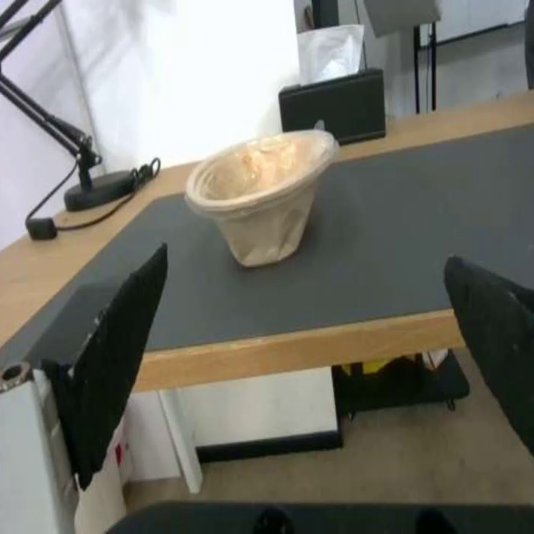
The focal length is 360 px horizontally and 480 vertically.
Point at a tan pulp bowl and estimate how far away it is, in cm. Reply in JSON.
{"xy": [262, 193], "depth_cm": 28.6}
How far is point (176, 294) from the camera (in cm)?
35.1
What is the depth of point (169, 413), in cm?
112.2
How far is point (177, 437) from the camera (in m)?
1.145
